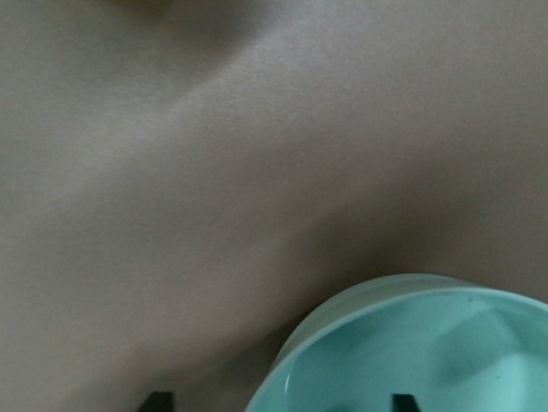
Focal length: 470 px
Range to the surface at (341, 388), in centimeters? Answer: 16.4
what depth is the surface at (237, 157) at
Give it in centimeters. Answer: 15.0
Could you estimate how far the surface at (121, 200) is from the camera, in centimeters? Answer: 15.3
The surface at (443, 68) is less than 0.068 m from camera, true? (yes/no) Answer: no
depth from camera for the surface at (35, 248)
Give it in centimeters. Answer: 15.6
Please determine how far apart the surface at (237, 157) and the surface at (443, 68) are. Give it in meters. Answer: 0.070
